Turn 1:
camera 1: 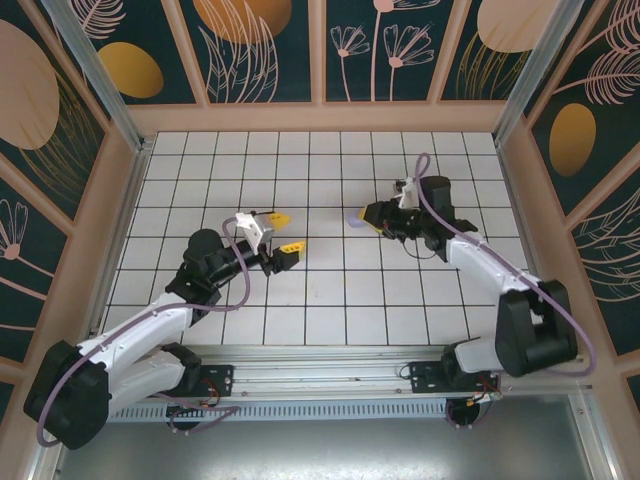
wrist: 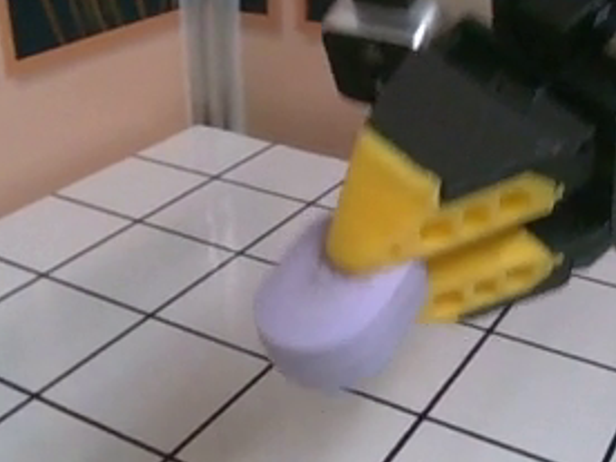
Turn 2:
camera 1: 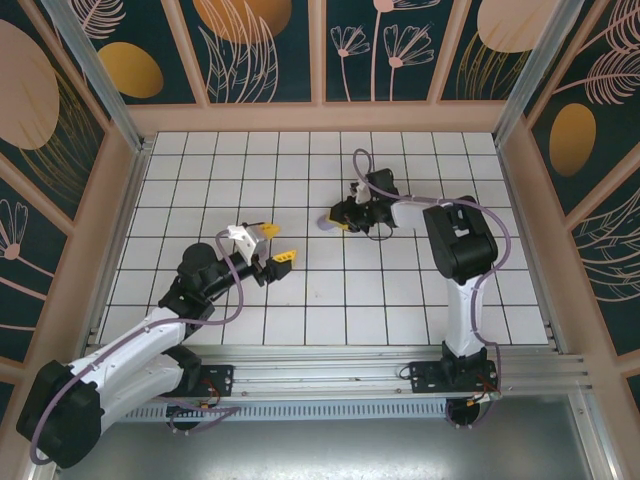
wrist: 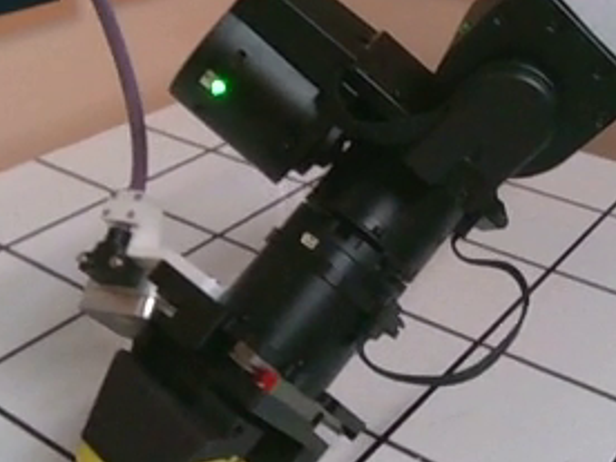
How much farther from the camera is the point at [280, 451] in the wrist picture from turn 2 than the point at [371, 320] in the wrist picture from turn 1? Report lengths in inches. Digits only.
4.5

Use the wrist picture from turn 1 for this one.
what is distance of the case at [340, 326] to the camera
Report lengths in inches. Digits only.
9.4

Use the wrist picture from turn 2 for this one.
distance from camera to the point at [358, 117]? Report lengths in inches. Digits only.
13.1

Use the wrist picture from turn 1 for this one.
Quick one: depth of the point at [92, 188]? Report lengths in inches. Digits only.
30.2

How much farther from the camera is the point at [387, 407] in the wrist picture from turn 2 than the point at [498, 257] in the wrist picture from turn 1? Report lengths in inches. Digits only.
7.1

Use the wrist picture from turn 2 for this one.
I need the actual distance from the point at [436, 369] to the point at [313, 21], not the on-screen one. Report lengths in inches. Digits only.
8.9

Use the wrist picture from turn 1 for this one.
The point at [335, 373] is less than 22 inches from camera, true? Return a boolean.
True

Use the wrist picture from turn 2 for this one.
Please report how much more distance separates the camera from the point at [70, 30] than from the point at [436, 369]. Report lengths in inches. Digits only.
9.7

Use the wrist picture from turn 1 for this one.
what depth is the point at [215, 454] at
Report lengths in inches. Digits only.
18.5

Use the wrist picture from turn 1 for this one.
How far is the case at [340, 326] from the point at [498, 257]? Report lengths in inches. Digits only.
2.5

